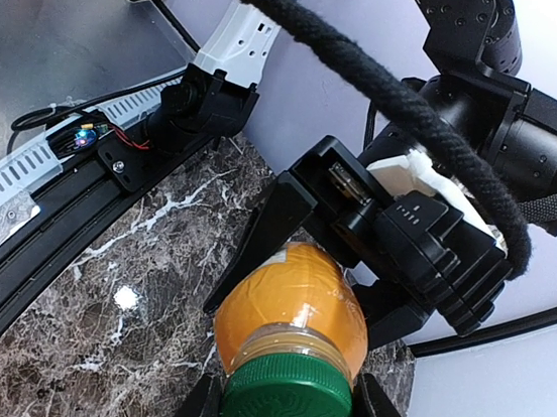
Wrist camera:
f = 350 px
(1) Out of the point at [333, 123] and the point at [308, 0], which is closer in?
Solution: point at [308, 0]
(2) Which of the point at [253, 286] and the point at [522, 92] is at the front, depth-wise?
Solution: point at [253, 286]
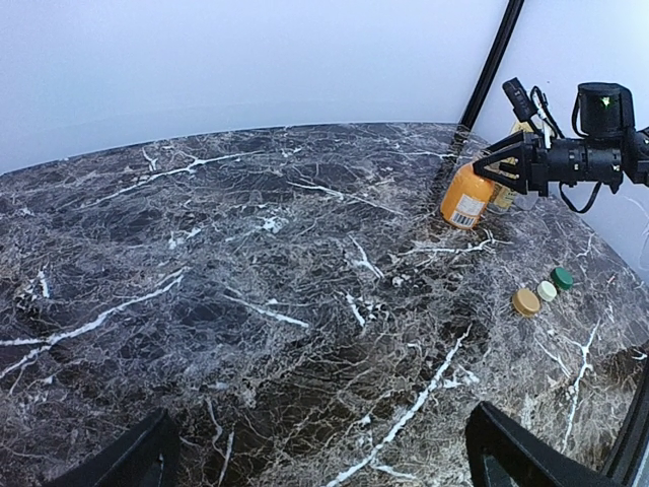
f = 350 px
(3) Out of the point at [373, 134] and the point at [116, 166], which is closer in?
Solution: point at [116, 166]
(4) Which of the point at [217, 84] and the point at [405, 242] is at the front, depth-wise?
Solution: point at [405, 242]
